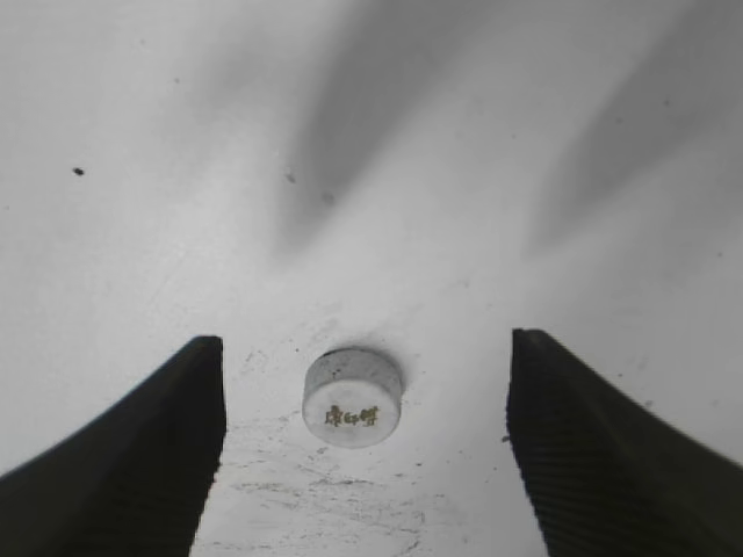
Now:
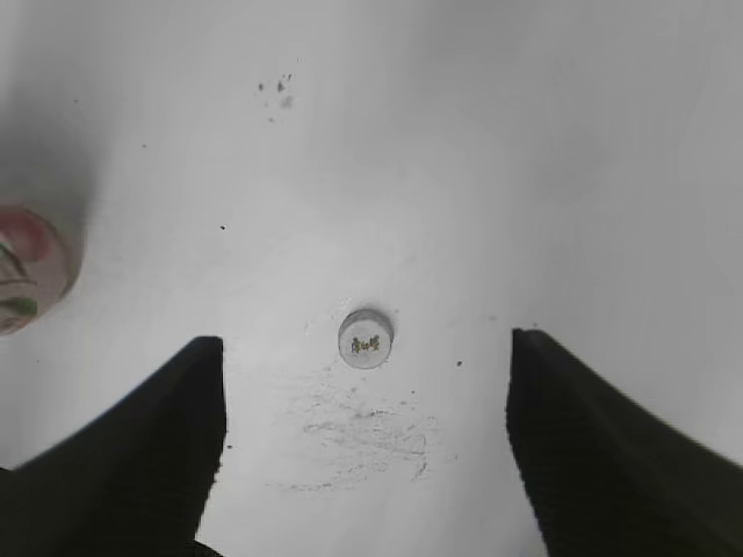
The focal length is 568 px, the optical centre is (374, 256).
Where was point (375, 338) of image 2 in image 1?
[372, 410]
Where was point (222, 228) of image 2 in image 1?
[80, 178]
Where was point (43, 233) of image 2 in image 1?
out of view
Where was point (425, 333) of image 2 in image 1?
[457, 396]
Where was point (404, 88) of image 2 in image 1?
out of view
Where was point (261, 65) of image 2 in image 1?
out of view
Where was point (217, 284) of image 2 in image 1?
[80, 277]
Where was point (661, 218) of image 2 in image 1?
out of view
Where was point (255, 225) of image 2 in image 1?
[153, 183]
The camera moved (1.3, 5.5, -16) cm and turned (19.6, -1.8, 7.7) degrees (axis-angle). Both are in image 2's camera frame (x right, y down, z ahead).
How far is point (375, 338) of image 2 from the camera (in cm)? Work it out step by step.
Same point in image 1: (372, 410)
Lens distortion: small
Without the rotation = (372, 410) rotated by (-19.6, 1.8, -7.7) degrees = (430, 647)
Disparity in y = 647 - 338 = 309 px
Pixels from centre = 647 - 256 = 391 px
Depth = (focal length × move down - pixels from centre × move ahead) / disparity = (568 × 5.5 - 391 × (-16)) / 309 = (3124 - (-6256)) / 309 = 9380 / 309 = 30.4 cm
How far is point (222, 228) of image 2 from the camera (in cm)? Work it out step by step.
Same point in image 1: (80, 178)
Lens distortion: small
Without the rotation = (80, 178) rotated by (-19.6, 1.8, -7.7) degrees = (101, 413)
Disparity in y = 413 - 228 = 185 px
Pixels from centre = 413 - 256 = 157 px
Depth = (focal length × move down - pixels from centre × move ahead) / disparity = (568 × 5.5 - 157 × (-16)) / 185 = (3124 - (-2512)) / 185 = 5636 / 185 = 30.5 cm
